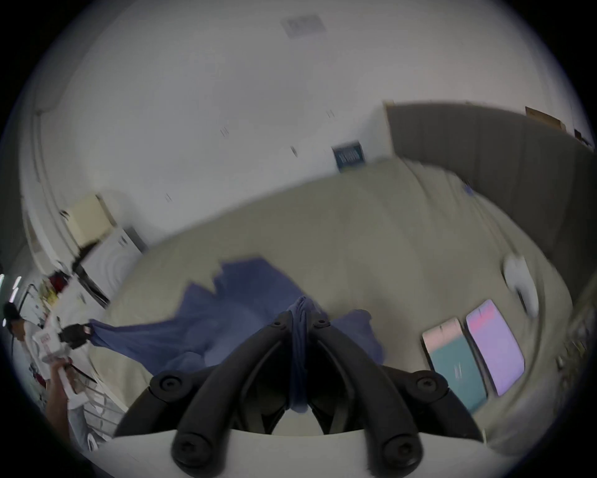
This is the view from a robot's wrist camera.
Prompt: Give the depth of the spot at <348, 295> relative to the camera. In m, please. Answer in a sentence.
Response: Along the camera's viewing axis, the spot at <348, 295> is 0.324 m out.

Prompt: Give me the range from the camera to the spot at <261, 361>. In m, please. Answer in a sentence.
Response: The depth at the spot at <261, 361> is 0.061 m.

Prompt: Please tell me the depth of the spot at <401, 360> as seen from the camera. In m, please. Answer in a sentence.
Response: From the lens, the spot at <401, 360> is about 0.195 m away.

